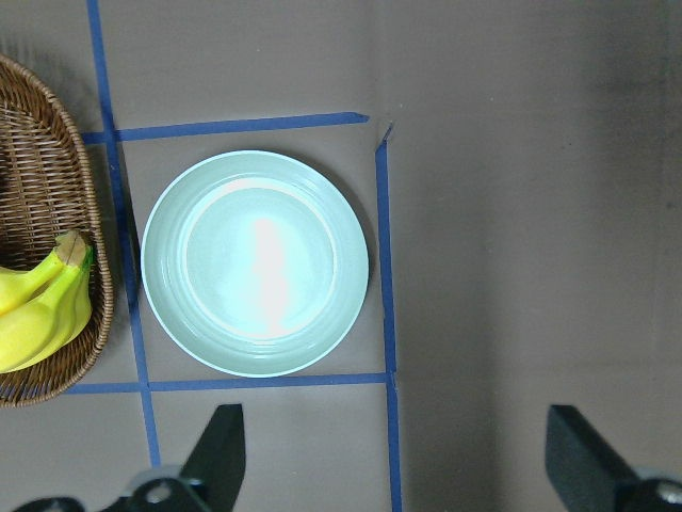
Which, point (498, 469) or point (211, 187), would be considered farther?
point (498, 469)

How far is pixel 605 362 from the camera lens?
0.461 metres

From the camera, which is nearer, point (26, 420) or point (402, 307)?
point (402, 307)

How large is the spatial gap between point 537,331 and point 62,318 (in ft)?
1.320

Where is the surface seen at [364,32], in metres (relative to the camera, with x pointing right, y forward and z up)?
(0.012, 0.409, 0.183)

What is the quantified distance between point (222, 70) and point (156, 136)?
0.081 meters

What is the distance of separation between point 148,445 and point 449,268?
34.1cm

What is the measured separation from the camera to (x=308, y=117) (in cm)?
42.4

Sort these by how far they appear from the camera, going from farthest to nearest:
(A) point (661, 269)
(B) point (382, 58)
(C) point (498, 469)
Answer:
(C) point (498, 469)
(A) point (661, 269)
(B) point (382, 58)

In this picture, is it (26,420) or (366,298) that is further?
(26,420)

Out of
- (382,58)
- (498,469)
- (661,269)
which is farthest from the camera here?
(498,469)

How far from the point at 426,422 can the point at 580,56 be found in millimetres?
349

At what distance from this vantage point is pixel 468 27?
405 millimetres

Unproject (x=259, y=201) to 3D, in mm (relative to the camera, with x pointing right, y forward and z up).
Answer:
(-79, 433, 48)

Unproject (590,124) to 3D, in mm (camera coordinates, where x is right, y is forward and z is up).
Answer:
(202, 416, 110)

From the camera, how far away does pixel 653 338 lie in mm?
455

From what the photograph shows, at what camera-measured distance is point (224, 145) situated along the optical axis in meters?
0.432

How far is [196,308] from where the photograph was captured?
44.9 cm

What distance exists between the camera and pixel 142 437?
0.491 metres

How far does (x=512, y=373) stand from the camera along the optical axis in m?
0.462

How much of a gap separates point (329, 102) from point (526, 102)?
0.540 ft

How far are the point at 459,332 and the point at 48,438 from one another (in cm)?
42.0

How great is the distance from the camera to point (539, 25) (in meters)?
0.402
